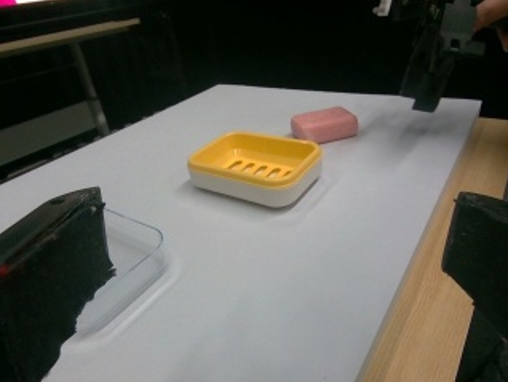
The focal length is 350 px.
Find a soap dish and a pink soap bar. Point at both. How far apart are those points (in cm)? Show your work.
Soap dish: pixel (267, 157), depth ≈ 40.8 cm
Pink soap bar: pixel (323, 125), depth ≈ 44.2 cm
Gap in the image plane ≈ 8.6 cm
Depth gap = 44.2 − 40.8 = 3.4 cm
Straight-line distance = √(gap in the image plane² + depth gap²) = √(8.6² + 3.4²) = 9.2 cm
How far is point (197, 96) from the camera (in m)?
0.74
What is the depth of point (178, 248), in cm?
31.1
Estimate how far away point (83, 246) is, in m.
0.08
